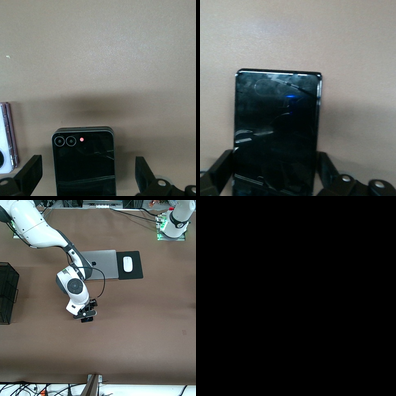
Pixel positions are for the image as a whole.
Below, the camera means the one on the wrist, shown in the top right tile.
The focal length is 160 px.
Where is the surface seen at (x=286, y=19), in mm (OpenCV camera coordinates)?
(-10, -67, 134)

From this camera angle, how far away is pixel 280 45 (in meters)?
0.136

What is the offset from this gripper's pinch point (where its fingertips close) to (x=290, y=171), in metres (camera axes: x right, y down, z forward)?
(0.015, 0.003, -0.027)

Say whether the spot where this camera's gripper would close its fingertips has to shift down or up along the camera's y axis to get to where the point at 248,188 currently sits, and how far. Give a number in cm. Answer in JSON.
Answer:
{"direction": "down", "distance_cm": 2.1}

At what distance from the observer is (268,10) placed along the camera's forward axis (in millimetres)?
133

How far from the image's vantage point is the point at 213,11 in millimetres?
132

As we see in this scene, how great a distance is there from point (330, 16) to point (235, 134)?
5.10 inches

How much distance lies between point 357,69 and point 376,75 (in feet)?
0.059

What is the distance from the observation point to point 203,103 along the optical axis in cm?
13.8

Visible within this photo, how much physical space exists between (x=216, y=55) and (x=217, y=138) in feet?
0.249

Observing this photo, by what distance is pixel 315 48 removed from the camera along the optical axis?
0.448 feet

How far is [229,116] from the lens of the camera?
0.460ft

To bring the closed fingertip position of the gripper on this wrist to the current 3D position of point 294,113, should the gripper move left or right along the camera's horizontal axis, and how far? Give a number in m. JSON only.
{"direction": "right", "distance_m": 0.019}

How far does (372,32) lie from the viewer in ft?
0.447

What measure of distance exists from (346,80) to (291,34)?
0.202 feet

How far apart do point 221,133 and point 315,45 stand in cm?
11.6

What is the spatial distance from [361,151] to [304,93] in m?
0.076

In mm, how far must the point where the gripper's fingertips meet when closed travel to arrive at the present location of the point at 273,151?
31

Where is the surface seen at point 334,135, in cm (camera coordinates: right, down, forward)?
(3.2, 3.3, 14.4)

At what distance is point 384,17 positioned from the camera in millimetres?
135

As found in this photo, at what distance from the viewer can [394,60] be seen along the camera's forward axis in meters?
0.139

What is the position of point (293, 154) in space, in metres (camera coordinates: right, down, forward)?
(-0.004, 0.048, 0.134)
